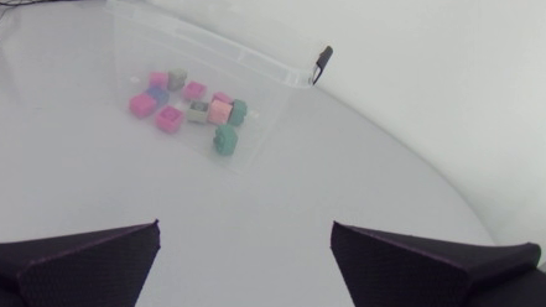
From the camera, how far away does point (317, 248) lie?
343 millimetres

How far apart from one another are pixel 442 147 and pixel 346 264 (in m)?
0.680

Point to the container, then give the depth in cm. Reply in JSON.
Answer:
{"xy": [234, 55], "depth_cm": 26.5}

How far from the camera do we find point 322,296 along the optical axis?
0.293 meters

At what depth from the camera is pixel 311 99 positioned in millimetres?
649

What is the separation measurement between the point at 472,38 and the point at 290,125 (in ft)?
1.553

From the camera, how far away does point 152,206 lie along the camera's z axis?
29.9 cm

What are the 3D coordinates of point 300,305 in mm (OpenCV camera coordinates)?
(33, 165, 276)

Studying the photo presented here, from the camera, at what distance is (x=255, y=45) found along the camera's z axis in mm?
427

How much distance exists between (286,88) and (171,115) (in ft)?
0.587

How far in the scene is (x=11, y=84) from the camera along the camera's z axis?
332mm

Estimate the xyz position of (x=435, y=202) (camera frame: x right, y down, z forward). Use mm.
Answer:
(354, 103, 533)

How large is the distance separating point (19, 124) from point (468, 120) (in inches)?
35.42

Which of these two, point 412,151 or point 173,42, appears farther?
point 412,151

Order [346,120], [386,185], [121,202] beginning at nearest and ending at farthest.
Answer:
[121,202], [386,185], [346,120]

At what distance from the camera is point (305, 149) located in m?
0.491

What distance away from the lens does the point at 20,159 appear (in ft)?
0.840

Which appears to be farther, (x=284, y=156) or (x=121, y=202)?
(x=284, y=156)
